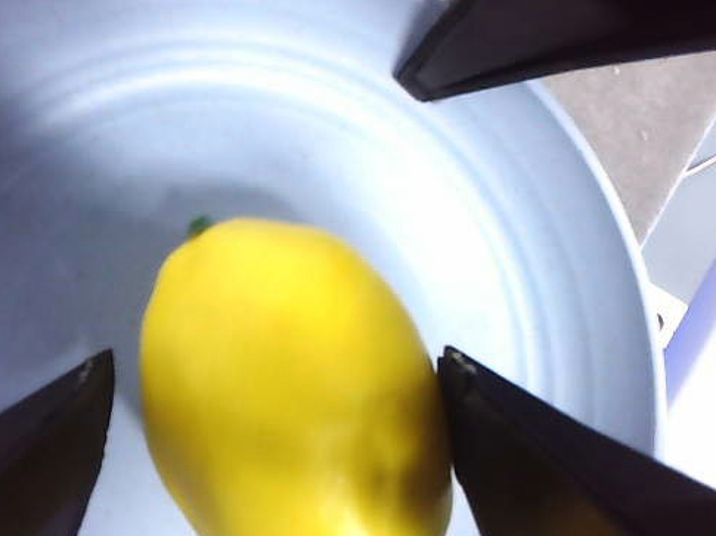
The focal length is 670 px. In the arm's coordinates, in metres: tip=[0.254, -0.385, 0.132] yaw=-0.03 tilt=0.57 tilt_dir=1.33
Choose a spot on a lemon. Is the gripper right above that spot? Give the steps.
Lemon: pixel (298, 440)
Going straight down, the gripper lands at: (278, 371)
Offset right in the picture ≈ 0.000 m
Offset up in the picture ≈ -0.011 m
Picture right, in the arm's axes = (cos(yaw), sin(yaw)) = (cos(-0.03), sin(-0.03)) = (1.000, -0.030)
Picture up, in the arm's axes = (-sin(yaw), cos(yaw)) = (0.030, 1.000)
Move = offset right × picture right + offset up × picture up = 0.000 × (1.000, -0.030) + (-0.011) × (0.030, 1.000) = (0.000, -0.011) m
Goal = tip + move = (0.254, -0.385) + (0.000, -0.011) = (0.254, -0.396) m
Distance to move = √(0.000² + (-0.011)²) = 0.011 m
Lined up (within 0.02 m)? 0.011 < 0.02, so yes
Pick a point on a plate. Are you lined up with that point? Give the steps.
Plate: pixel (6, 164)
Going straight down, the gripper lands at: (278, 371)
Offset right in the picture ≈ -0.067 m
Offset up in the picture ≈ 0.055 m
Picture right, in the arm's axes = (cos(yaw), sin(yaw)) = (cos(-0.03), sin(-0.03)) = (1.000, -0.030)
Picture up, in the arm's axes = (-sin(yaw), cos(yaw)) = (0.030, 1.000)
Move = offset right × picture right + offset up × picture up = -0.067 × (1.000, -0.030) + 0.055 × (0.030, 1.000) = (-0.065, 0.057) m
Goal = tip + move = (0.254, -0.385) + (-0.065, 0.057) = (0.189, -0.328) m
Distance to move = √((-0.065)² + 0.057²) = 0.086 m
Lined up (within 0.02 m)? 0.086 ≥ 0.02, so no
